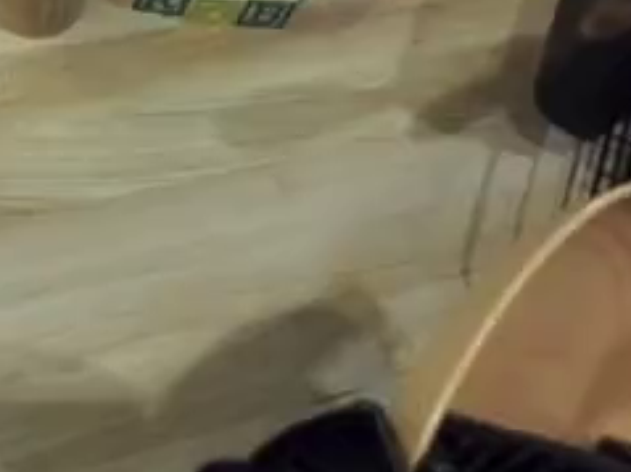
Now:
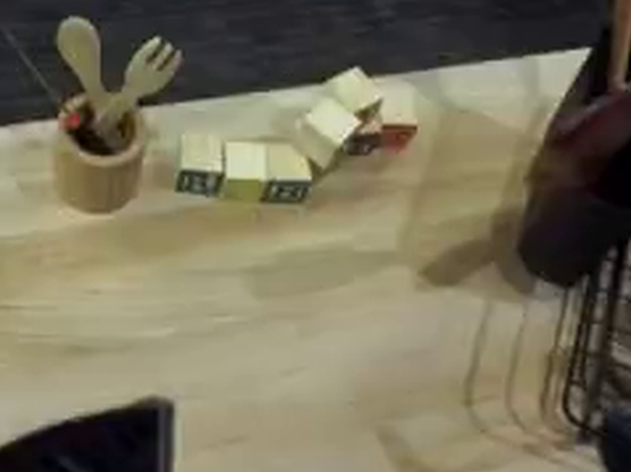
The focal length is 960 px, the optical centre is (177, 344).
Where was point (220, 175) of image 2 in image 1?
out of view
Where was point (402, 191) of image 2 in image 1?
[401, 12]
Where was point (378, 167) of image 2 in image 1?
out of view
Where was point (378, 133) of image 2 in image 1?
out of view
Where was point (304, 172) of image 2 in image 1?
out of view
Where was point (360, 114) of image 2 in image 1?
out of view
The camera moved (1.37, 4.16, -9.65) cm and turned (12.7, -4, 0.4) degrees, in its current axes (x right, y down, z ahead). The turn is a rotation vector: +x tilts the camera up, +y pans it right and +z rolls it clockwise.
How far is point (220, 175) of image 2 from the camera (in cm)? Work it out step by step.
Match in image 1: out of view, so can't triangulate
Estimated depth: about 65.7 cm
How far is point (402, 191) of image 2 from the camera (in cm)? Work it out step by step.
Match in image 1: (401, 12)
Lens distortion: small
With the camera's turn undone = (401, 12) rotated by (-12.7, 4, -0.4) degrees = (459, 231)
Shift in x = 459 - 402 = 57 px
Pixels from centre = 459 - 177 = 282 px
Depth = (focal length * move right - pixels from centre * move ahead) / shift = (960 * 1.37 - 282 * (-9.65)) / 57 = (1315.2 - (-2721.3)) / 57 = 4036.5 / 57 = 70.8 cm
